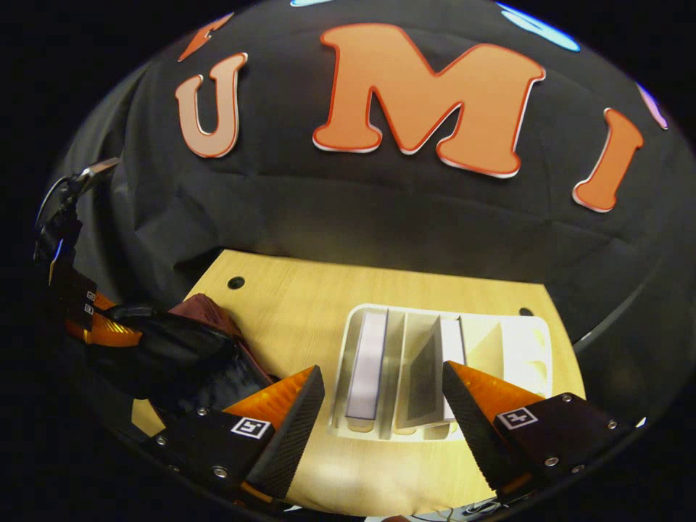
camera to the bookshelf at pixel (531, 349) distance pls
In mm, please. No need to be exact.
273 millimeters.
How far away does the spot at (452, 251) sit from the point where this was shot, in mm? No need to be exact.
526 millimeters.
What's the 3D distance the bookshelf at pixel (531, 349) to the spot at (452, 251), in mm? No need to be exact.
322 millimeters.
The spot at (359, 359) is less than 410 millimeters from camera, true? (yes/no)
Yes.
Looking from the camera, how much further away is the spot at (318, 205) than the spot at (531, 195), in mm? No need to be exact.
174 millimeters.
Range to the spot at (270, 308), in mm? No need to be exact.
558 millimeters.
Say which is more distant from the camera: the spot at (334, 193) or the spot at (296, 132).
The spot at (334, 193).
